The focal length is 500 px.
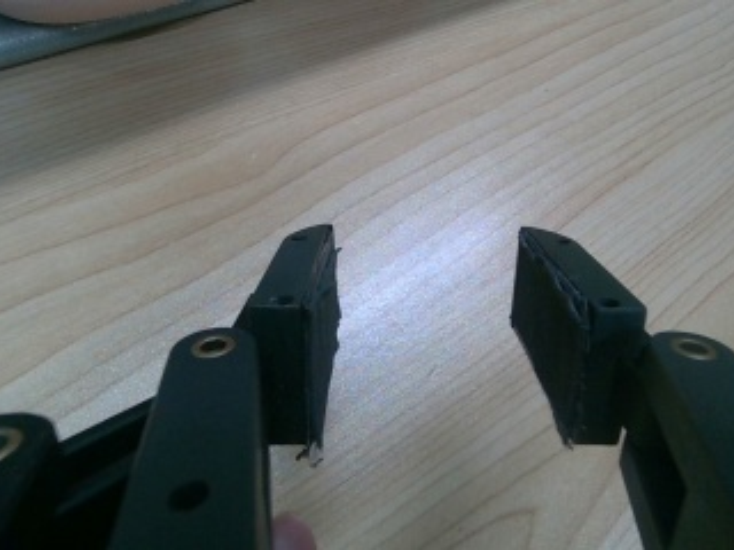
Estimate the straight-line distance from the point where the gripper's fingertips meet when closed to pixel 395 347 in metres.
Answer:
0.039

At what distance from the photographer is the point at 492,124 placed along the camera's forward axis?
18.4 centimetres

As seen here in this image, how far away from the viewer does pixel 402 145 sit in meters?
0.173

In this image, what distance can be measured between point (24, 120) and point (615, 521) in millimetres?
202

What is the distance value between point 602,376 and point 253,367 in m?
0.054

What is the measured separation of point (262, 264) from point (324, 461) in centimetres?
5.7

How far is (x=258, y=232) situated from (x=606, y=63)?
0.565ft

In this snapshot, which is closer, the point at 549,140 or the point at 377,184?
the point at 377,184

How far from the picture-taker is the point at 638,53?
0.220 metres

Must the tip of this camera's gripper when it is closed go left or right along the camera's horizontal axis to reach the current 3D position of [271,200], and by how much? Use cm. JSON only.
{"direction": "left", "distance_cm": 4.0}

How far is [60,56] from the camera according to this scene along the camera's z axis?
0.557ft

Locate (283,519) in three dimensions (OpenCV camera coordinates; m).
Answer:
(-0.018, 0.054, 0.111)

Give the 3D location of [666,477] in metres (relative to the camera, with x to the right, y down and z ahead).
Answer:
(0.041, 0.028, 0.065)

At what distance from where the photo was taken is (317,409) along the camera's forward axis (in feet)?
0.287

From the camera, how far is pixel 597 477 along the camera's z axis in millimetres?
127

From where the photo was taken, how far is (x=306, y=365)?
3.22 inches

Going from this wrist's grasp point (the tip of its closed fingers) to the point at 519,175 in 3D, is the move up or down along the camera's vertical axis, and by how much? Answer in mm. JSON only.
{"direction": "up", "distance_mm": 31}

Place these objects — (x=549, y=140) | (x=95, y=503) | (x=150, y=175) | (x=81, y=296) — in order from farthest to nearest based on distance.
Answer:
(x=549, y=140)
(x=150, y=175)
(x=81, y=296)
(x=95, y=503)

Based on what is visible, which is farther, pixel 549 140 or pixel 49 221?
pixel 549 140

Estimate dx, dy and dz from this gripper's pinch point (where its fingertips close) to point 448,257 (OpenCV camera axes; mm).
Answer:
(15, -1, 46)

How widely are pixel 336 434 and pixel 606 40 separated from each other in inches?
8.35

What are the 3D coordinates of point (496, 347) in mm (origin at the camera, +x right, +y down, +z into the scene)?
(37, 21, 141)

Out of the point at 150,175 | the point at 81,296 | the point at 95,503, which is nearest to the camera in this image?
the point at 95,503

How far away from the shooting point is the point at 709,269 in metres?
0.165

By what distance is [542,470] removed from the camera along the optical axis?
0.126 metres

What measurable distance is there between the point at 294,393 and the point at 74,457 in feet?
0.102

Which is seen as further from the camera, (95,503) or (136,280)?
(136,280)
